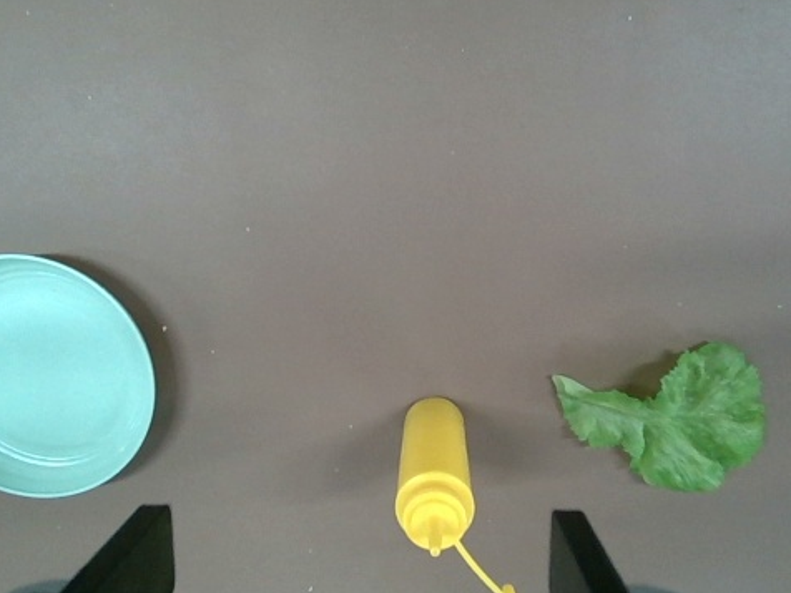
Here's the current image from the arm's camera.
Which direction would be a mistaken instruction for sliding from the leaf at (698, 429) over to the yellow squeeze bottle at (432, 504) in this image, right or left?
right

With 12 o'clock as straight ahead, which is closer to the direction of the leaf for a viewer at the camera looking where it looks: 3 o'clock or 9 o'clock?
3 o'clock

